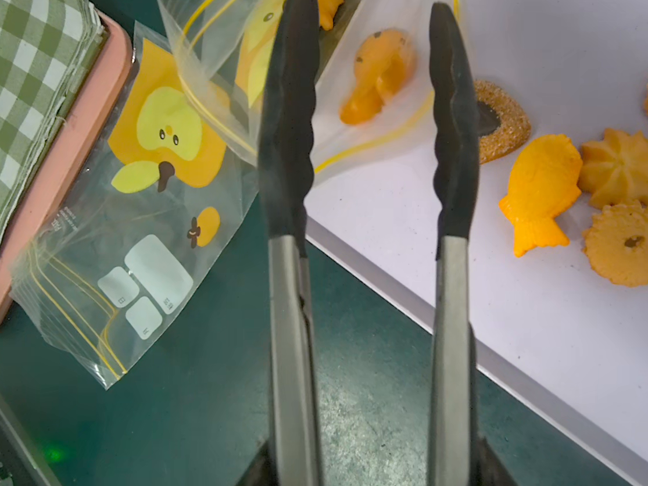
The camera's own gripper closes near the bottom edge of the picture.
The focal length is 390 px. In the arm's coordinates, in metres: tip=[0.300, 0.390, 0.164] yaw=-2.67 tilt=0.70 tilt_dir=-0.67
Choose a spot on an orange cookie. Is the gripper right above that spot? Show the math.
Orange cookie: pixel (380, 73)
Going straight down, the gripper lands at: (372, 464)
Gap right in the picture ≈ -0.041 m, ignoring height (the point only appears right of the landing spot because of the viewpoint)
Gap up in the picture ≈ 0.177 m
Picture right, in the arm's axes = (cos(yaw), sin(yaw)) = (cos(-2.67), sin(-2.67)) = (-0.891, -0.454)
Picture up, in the arm's axes = (-sin(yaw), cos(yaw)) = (0.454, -0.891)
Move = gap right × picture right + gap up × picture up = -0.041 × (-0.891, -0.454) + 0.177 × (0.454, -0.891) = (0.117, -0.139) m
Target = tip + move = (0.300, 0.390) + (0.117, -0.139) = (0.417, 0.251) m
Length of the move = √(0.117² + (-0.139)²) = 0.182 m
Lined up (within 0.02 m)? 0.182 ≥ 0.02, so no
